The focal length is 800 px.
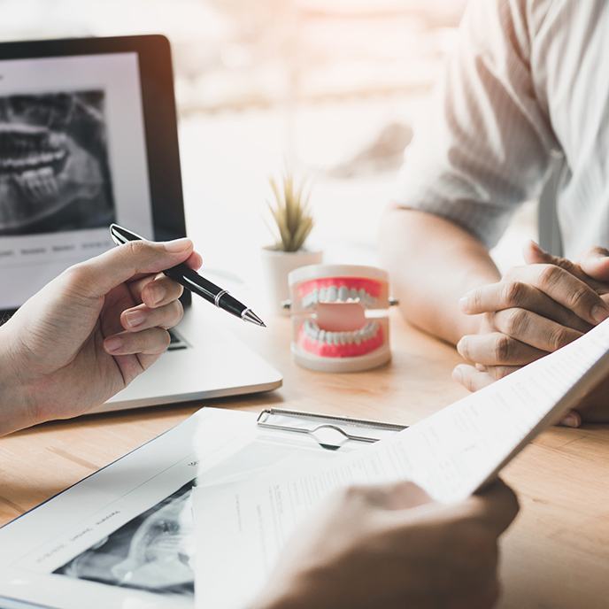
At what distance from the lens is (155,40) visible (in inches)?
42.1

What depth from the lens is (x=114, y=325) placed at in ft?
2.63

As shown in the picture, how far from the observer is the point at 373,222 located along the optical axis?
123 inches

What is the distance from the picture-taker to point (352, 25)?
10.2ft

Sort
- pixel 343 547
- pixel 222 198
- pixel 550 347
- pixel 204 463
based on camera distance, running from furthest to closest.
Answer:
pixel 222 198
pixel 550 347
pixel 204 463
pixel 343 547

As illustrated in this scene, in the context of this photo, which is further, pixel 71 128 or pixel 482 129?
pixel 482 129

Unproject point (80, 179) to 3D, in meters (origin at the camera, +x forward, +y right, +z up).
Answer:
(1.07, -0.30, 0.17)

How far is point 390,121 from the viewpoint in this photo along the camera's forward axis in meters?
3.46

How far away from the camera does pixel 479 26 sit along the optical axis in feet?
4.11

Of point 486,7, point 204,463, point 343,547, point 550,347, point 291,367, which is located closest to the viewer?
point 343,547

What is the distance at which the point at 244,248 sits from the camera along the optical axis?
158cm

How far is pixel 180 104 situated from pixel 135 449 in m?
2.01

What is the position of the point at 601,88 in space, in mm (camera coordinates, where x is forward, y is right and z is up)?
(1183, 437, 319)

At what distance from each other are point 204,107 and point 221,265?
5.45 ft

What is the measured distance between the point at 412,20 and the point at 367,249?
185 centimetres

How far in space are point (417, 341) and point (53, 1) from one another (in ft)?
5.22

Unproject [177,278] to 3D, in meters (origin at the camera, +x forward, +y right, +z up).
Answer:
(0.76, -0.12, 0.02)

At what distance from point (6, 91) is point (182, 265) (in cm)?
46

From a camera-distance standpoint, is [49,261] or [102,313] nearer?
[102,313]

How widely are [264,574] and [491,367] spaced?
0.42 meters

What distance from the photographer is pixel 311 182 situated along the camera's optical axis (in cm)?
120

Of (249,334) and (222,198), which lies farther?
(222,198)

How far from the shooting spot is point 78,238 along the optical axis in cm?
109
